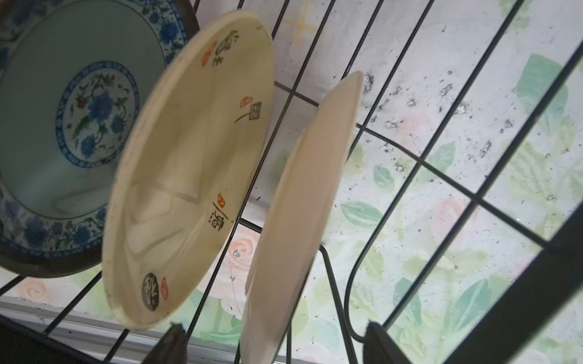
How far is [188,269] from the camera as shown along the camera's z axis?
0.542 ft

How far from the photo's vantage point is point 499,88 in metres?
0.22

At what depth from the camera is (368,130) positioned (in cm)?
22.6

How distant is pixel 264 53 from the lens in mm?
151

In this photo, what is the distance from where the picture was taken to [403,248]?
0.837 ft

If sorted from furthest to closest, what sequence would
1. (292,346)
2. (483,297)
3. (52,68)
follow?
(292,346), (483,297), (52,68)

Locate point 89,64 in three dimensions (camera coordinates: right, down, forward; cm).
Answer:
(-8.4, -4.6, 11.8)

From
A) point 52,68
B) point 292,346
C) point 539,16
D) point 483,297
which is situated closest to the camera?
point 52,68

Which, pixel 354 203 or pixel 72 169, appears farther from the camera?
pixel 354 203

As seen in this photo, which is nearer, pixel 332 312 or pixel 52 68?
pixel 52 68

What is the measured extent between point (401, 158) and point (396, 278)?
10.0cm

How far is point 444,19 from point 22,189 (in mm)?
249

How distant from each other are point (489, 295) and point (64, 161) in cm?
31.7

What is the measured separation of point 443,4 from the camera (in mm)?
201

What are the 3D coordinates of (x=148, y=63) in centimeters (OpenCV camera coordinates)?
(-7.4, -5.7, 14.8)

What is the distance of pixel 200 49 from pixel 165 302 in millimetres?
114

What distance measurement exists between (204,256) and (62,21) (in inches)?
5.07

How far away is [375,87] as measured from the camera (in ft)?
0.71

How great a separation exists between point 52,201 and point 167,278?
59 millimetres

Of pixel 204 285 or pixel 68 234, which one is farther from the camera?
pixel 204 285

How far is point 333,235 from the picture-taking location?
254 mm

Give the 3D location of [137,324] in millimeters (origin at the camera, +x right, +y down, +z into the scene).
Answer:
(-62, 53, 117)

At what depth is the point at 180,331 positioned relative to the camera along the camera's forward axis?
3.47 inches
